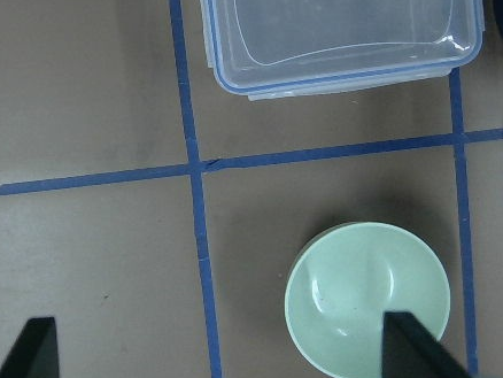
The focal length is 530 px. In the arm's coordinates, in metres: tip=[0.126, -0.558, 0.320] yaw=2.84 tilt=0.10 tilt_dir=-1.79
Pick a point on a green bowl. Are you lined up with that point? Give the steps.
Green bowl: pixel (362, 270)
Going straight down, the gripper lands at: (194, 192)
Offset right in the picture ≈ 0.149 m
Offset up in the picture ≈ -0.073 m
Picture right, in the arm's axes = (cos(yaw), sin(yaw)) = (cos(2.84), sin(2.84)) = (-0.955, 0.297)
Picture up, in the arm's axes = (-sin(yaw), cos(yaw)) = (-0.297, -0.955)
Move = offset right * picture right + offset up * picture up = 0.149 * (-0.955, 0.297) + (-0.073) * (-0.297, -0.955) = (-0.121, 0.114) m
Target = tip + move = (0.126, -0.558) + (-0.121, 0.114) = (0.005, -0.444) m
Distance to move = sqrt((-0.121)^2 + 0.114^2) = 0.166 m
Lined up (within 0.02 m)? 0.166 >= 0.02, so no
